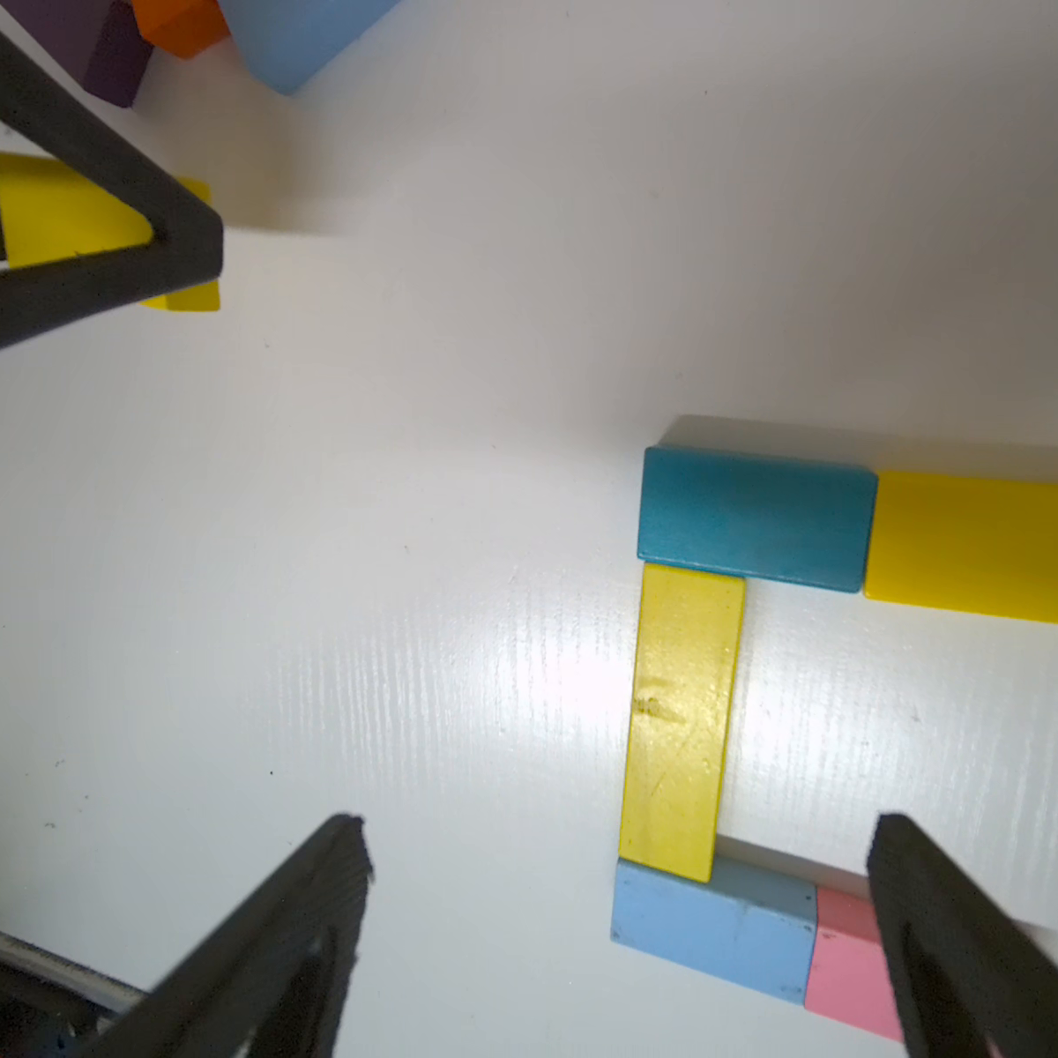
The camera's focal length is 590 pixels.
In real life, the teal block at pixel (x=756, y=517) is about 0.058 m long.
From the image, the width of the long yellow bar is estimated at 0.029 m.
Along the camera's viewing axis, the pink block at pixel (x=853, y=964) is 0.167 m out.
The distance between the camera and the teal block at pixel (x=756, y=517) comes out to 0.154 m.
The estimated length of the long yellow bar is 0.088 m.
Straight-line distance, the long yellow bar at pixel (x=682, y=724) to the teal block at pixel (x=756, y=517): 0.061 m.
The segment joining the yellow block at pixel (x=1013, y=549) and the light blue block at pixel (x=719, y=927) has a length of 0.129 m.
